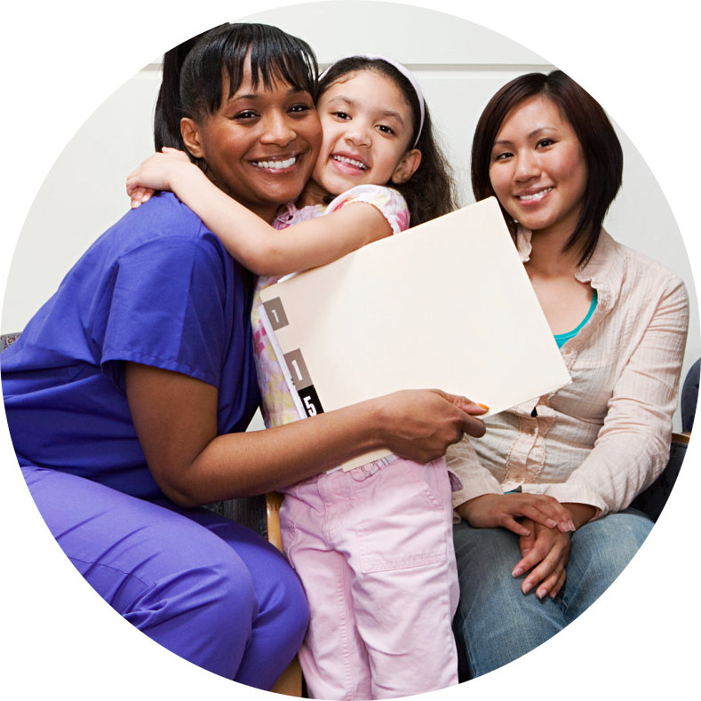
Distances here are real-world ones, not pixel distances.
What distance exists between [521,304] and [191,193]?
53 centimetres

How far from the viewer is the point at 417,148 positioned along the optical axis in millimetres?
1438

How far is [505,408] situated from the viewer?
1168 millimetres

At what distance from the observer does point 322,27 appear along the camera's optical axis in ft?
5.89

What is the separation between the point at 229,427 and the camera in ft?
4.05

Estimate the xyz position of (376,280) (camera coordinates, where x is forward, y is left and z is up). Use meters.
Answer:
(1.18, -0.04, 0.11)

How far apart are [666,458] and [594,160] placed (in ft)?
1.89

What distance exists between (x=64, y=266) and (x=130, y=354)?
106 cm

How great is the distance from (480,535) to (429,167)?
27.5 inches

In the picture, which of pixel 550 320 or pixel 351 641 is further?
pixel 550 320

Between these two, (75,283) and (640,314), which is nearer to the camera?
(75,283)

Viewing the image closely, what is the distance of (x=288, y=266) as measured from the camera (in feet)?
3.69

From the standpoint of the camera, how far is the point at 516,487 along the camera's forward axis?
144 centimetres

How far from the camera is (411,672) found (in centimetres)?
116

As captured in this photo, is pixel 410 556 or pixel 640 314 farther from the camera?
pixel 640 314

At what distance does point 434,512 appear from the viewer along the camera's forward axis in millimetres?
1182

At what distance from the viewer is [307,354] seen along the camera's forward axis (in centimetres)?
119

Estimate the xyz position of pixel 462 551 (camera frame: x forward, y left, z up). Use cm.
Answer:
(134, -20, -36)

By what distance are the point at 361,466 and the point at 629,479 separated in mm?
513

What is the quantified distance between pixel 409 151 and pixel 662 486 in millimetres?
818

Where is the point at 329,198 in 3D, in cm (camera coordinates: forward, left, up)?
(133, 4, 27)
